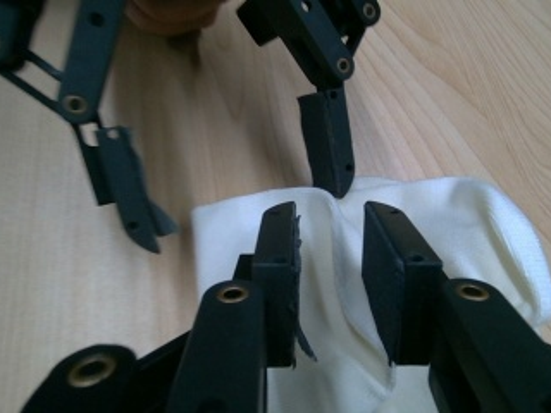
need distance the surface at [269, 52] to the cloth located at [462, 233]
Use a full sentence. Taking depth into account, the surface at [269, 52] and the cloth located at [462, 233] are 14.3 cm apart.
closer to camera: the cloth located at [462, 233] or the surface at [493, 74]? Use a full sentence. Comparing the cloth located at [462, 233] and the surface at [493, 74], the smaller distance from the camera belongs to the cloth located at [462, 233].
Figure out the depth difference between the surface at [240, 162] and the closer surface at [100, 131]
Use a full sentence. With the surface at [100, 131] set to zero depth, the surface at [240, 162] sits at 5.9 cm.
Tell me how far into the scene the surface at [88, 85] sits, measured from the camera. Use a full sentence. The range from the camera to the surface at [88, 85] is 10.5 cm.
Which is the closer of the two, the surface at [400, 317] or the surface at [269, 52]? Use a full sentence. Of the surface at [400, 317] and the surface at [269, 52], the shallower in depth is the surface at [400, 317].
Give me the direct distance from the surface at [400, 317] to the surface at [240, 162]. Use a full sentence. The 3D distance between the surface at [400, 317] and the surface at [240, 162] comes to 11.0 cm.
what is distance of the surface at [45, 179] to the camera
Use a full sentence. In this image, the depth of the surface at [45, 179] is roughly 15.4 cm.
